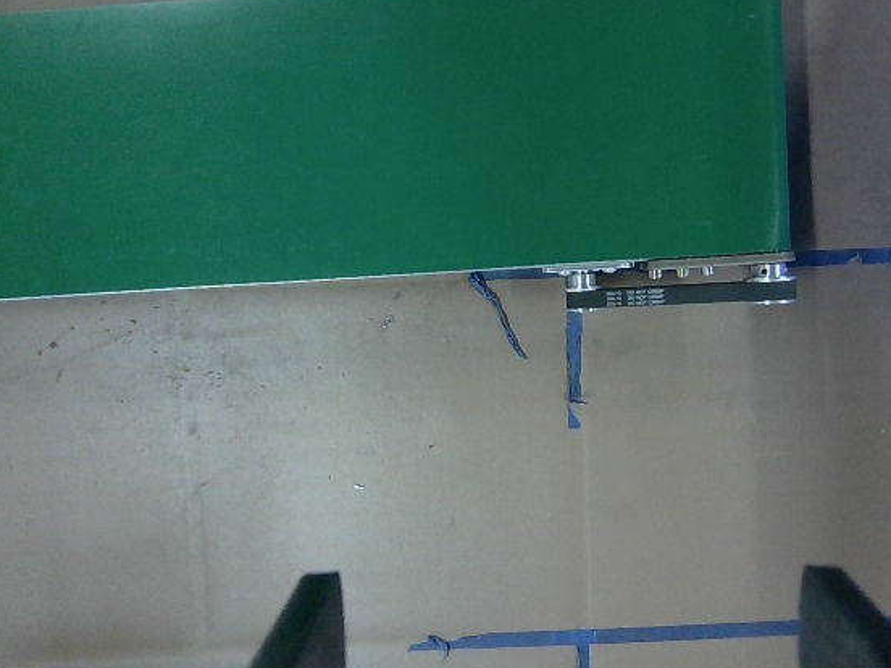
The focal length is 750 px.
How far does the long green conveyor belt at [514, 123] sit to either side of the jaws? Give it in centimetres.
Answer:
left: 1.1 centimetres
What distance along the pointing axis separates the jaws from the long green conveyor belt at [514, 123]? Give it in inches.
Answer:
9.9 inches
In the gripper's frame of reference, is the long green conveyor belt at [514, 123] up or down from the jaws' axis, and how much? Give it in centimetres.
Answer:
up: 13.2 centimetres
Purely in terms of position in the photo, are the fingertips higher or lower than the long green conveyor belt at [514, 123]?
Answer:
lower
